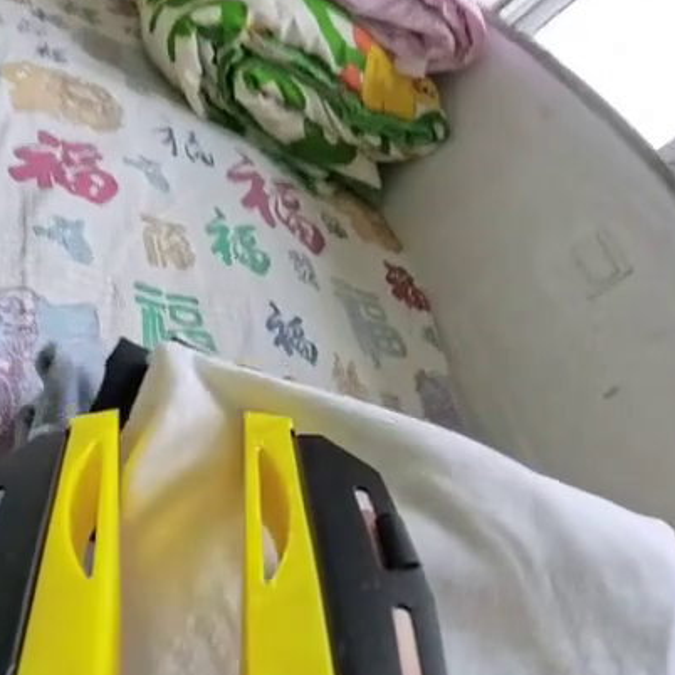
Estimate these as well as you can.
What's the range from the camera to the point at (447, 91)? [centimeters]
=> In this image, the depth of the point at (447, 91) is roughly 164.7 centimeters.
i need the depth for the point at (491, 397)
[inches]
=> From the lens, the point at (491, 397) is about 52.0 inches away.
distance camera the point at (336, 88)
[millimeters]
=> The camera sees the point at (336, 88) at a depth of 1316 millimeters.
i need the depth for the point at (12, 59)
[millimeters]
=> The camera is separated from the point at (12, 59) by 778 millimeters.
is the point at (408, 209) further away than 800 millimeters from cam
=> Yes
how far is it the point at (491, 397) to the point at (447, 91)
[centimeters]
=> Taking depth into account, the point at (491, 397) and the point at (447, 91) are 106.5 centimeters apart.
